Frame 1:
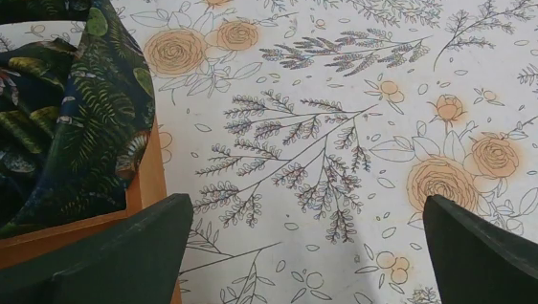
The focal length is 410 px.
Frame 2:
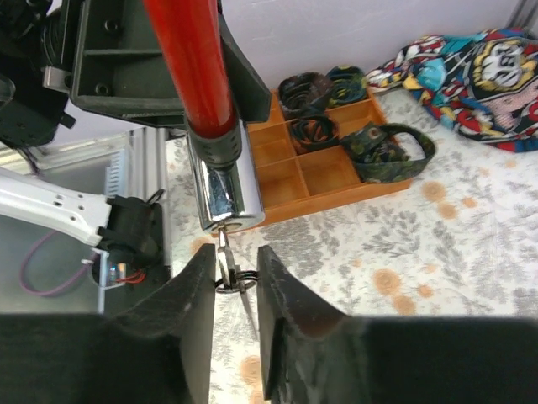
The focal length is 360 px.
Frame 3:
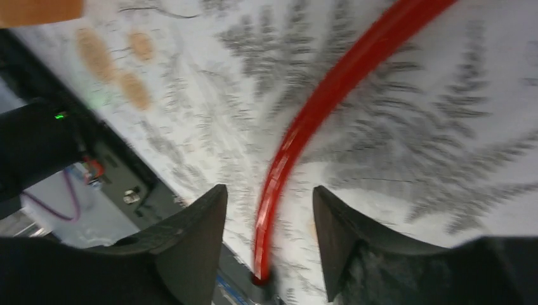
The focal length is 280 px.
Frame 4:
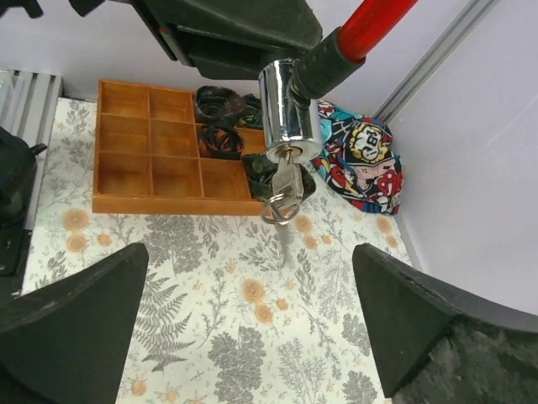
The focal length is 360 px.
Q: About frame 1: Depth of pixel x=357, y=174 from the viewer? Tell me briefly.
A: 8.7 in or so.
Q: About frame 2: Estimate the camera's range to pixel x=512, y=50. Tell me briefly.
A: About 25.4 in from the camera.
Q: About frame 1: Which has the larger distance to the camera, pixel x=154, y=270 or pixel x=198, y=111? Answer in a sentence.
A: Pixel x=198, y=111 is deeper.
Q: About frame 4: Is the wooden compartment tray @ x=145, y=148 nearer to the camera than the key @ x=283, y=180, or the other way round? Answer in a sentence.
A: The nearer one is the key.
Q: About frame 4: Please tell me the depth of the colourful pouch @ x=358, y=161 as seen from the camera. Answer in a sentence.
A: It's roughly 31.2 in from the lens.
